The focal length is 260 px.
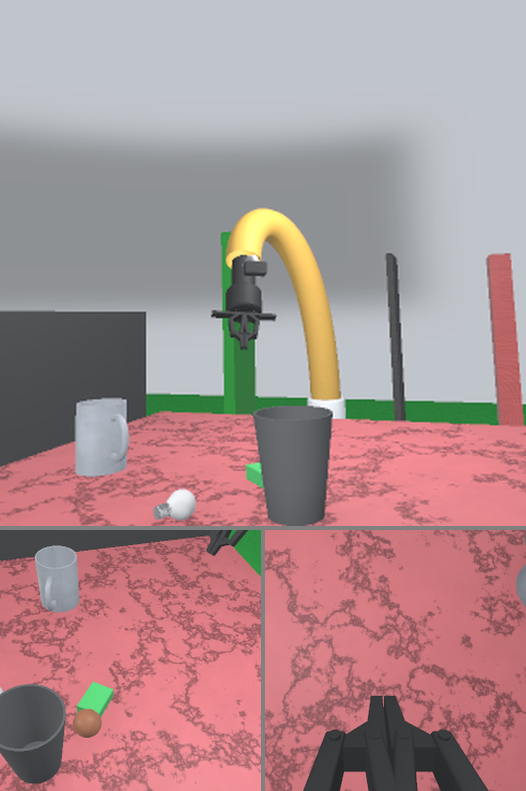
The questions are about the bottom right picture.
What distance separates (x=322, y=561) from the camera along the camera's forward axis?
0.285 metres

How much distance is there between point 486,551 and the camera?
32.9cm

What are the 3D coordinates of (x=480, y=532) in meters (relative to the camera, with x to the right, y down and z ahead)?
(0.105, -0.161, 0.329)

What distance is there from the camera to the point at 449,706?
308mm

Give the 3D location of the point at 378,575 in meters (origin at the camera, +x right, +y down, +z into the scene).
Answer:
(-0.021, -0.101, 0.298)

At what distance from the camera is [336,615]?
0.936ft

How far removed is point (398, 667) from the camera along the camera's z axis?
29.8cm

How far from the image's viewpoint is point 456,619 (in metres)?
0.316

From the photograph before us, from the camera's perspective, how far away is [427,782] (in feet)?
0.979

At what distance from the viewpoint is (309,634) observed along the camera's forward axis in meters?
0.278

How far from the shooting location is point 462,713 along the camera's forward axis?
1.020 ft
